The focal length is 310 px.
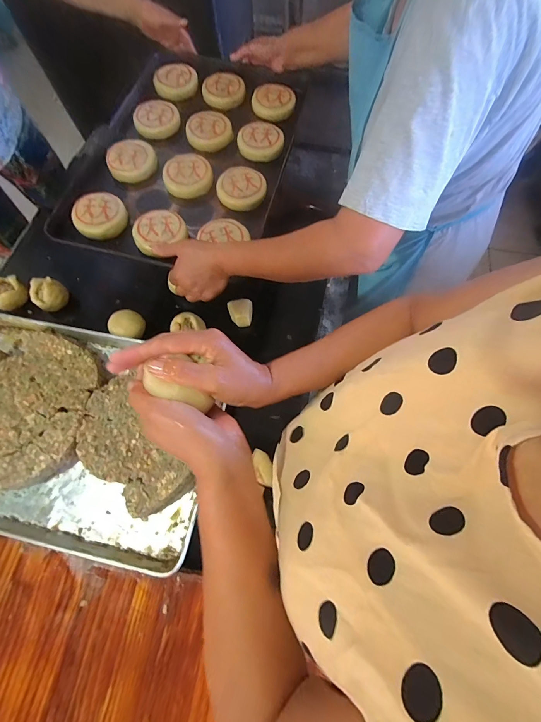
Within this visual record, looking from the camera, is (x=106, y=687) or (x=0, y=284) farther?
(x=0, y=284)

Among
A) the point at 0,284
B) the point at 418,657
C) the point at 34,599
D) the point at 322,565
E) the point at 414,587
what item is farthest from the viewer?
the point at 0,284

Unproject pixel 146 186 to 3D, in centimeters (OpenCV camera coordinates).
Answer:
(-26.1, -36.7, 65.4)

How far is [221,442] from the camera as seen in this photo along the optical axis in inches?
10.60

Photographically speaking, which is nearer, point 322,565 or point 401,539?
point 401,539

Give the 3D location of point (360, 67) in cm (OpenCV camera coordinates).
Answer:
(15.1, -49.2, 52.3)

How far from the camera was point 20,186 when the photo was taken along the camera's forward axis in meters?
1.026

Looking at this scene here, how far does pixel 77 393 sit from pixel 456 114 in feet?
2.428

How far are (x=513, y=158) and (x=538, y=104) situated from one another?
79mm

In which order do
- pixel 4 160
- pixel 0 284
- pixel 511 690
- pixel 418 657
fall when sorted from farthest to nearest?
pixel 4 160 > pixel 0 284 > pixel 418 657 > pixel 511 690

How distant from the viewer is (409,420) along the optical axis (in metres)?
0.231

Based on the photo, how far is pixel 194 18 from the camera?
0.802 m

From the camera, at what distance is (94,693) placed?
0.463 meters

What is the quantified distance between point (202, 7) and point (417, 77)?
2.627 ft

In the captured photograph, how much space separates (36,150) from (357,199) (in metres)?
1.086

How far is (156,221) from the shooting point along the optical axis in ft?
1.947

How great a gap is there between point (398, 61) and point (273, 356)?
1.658ft

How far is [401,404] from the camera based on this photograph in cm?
23.9

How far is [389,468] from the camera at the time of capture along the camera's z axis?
228mm

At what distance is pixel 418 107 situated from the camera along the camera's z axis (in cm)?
34.0

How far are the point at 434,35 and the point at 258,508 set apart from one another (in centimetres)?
50.4

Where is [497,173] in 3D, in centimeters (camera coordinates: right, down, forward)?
(36.0, -29.7, 49.4)

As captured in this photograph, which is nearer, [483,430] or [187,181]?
[483,430]
